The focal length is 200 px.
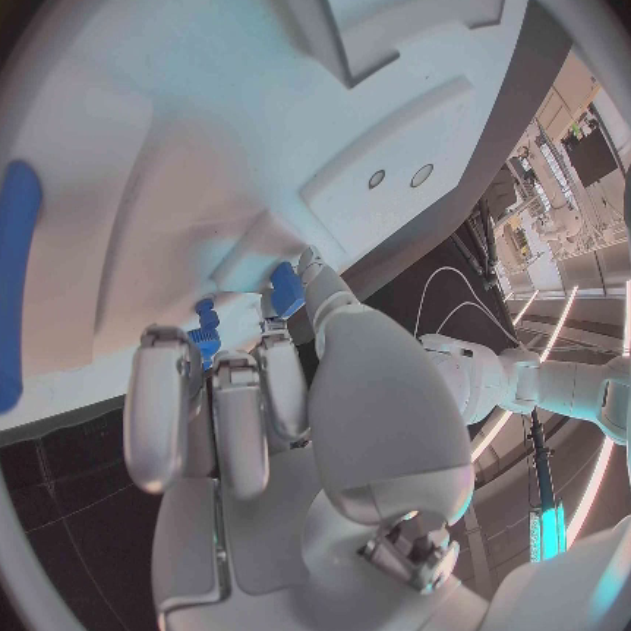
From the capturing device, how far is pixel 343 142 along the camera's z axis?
8.1cm

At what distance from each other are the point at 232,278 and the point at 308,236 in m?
0.055

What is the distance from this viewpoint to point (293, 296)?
4.88 inches

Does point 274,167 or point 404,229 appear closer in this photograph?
point 274,167

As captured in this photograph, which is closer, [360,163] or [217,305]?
[360,163]

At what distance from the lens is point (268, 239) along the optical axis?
107 millimetres

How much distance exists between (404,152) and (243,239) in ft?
0.330

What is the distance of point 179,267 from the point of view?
0.283 ft

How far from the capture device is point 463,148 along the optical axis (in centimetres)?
11.7

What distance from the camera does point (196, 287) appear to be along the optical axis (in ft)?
0.358

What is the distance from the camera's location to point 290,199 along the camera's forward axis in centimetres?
9.7

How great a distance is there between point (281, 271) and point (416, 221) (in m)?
0.201

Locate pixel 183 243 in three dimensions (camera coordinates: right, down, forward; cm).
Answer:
(-6.0, -2.7, 7.7)

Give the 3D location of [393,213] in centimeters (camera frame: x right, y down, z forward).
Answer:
(7.0, -7.6, 16.5)

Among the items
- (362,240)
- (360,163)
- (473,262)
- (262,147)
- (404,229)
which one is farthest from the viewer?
(473,262)

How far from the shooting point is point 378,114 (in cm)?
7.3

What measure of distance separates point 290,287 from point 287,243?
0.073 ft

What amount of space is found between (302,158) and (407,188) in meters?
0.098

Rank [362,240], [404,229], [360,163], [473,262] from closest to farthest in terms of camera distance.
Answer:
[360,163]
[362,240]
[404,229]
[473,262]

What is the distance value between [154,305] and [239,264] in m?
0.055

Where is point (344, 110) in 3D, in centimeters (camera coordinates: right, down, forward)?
(1.1, -6.8, 6.5)

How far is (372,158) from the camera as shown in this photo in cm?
9.0
